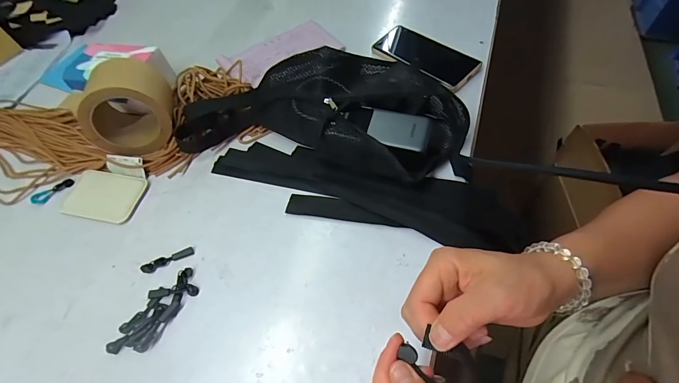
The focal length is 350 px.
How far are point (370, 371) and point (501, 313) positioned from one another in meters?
0.16

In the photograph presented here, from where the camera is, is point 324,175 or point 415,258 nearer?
point 415,258

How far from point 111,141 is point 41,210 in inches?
5.14

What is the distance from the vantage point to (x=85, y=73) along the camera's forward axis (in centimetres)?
50.3

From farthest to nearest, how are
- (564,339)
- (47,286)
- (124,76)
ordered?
(124,76) → (47,286) → (564,339)

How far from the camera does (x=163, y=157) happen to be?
18.78 inches

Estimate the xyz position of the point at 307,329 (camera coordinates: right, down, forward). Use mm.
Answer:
(-33, 141, 353)

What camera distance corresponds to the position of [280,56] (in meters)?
0.58

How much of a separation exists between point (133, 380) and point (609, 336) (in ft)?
1.43

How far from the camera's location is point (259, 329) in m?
0.36

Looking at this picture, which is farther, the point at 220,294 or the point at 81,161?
the point at 81,161

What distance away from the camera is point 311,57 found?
0.49 meters

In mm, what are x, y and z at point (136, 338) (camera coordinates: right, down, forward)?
(-210, 152, 357)

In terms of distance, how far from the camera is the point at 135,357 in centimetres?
34.8

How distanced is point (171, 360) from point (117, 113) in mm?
362

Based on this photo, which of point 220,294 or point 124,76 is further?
point 124,76

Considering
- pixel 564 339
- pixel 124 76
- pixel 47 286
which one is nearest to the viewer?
pixel 564 339

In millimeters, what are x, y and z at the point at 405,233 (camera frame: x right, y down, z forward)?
(75, 48, 395)

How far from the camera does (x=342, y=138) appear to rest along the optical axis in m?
0.42

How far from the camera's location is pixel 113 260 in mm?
413

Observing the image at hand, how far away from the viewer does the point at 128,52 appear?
1.709 feet

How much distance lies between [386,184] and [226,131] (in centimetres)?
24.1
